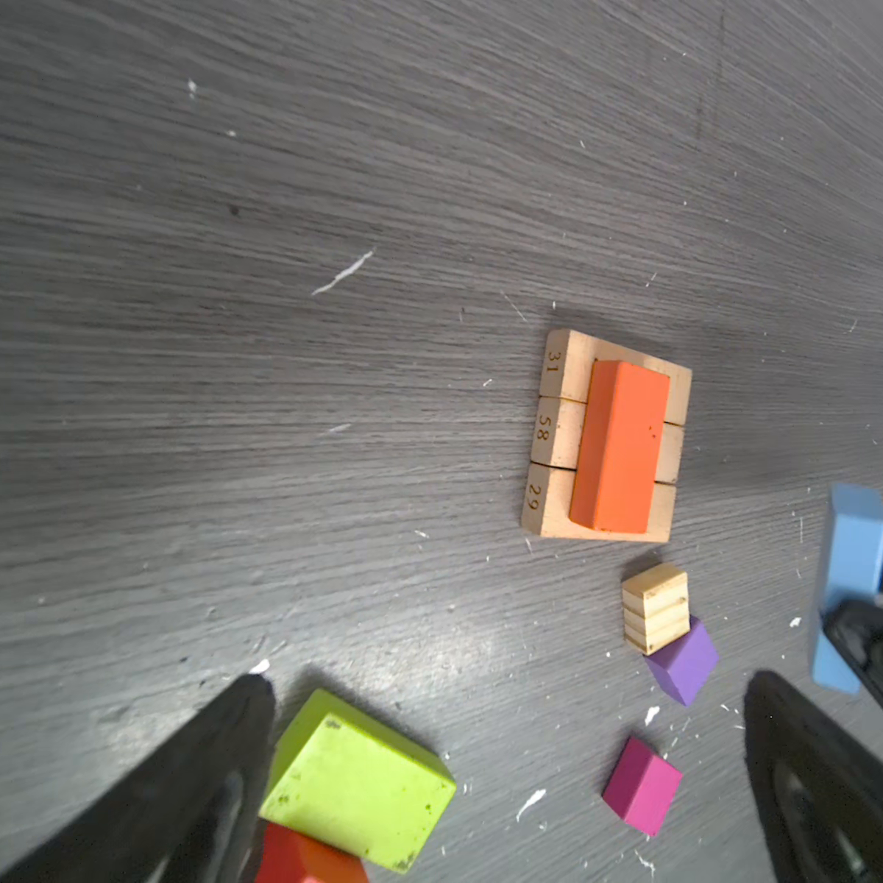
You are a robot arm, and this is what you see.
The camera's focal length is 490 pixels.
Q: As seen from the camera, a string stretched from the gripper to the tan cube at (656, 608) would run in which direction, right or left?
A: right
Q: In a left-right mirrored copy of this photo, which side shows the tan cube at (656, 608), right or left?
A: left
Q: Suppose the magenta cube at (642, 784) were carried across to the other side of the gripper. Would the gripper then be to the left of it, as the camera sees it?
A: no
